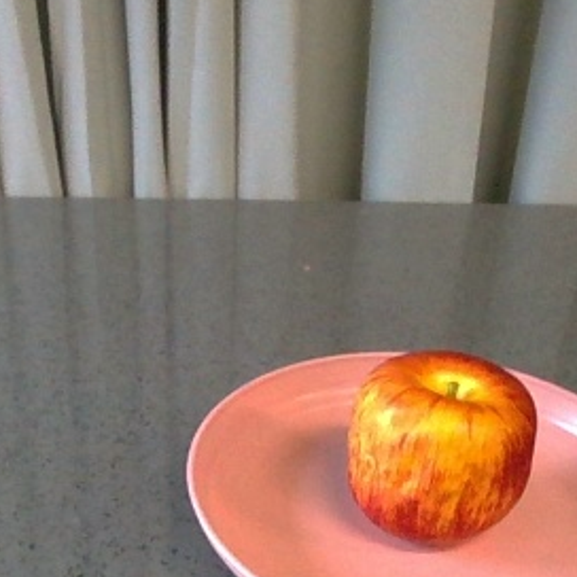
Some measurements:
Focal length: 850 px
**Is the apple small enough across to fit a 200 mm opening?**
Yes

